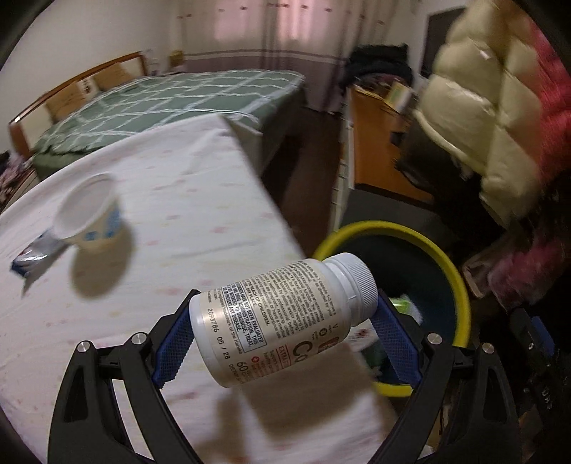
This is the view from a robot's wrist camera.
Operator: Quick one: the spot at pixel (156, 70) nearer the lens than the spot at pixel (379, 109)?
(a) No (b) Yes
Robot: a
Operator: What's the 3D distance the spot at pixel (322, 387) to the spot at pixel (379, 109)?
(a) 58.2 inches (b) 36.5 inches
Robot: a
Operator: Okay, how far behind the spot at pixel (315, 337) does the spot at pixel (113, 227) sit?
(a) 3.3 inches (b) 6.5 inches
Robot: a
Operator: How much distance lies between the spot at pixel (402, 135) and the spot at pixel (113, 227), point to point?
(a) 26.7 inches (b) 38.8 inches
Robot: b
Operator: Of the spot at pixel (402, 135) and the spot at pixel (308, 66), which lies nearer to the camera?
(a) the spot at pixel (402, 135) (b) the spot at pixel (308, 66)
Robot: a
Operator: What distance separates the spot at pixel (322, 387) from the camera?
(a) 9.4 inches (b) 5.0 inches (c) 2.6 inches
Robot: b
